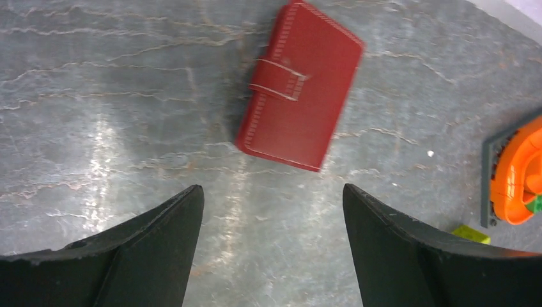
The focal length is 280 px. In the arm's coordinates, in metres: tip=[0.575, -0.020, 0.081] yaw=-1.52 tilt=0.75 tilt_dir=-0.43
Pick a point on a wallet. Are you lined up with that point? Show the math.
Wallet: at (309, 62)
Where the gripper would land if lowered vertically: (238, 160)
Error right in the picture ≈ 0.045 m
Error up in the picture ≈ 0.070 m
Picture right, in the arm's axes = (cos(yaw), sin(yaw)) = (cos(-1.52), sin(-1.52)) = (0.051, -0.999)
Picture up, in the arm's axes = (-sin(yaw), cos(yaw)) = (0.999, 0.051)
Move = error right × picture right + error up × picture up = 0.045 × (0.051, -0.999) + 0.070 × (0.999, 0.051) = (0.072, -0.041) m
Target = tip + move = (0.575, -0.020) + (0.072, -0.041) = (0.647, -0.061) m
Length of the move = √(0.072² + (-0.041)²) = 0.083 m
Lined up (within 0.02 m)? 0.083 ≥ 0.02, so no
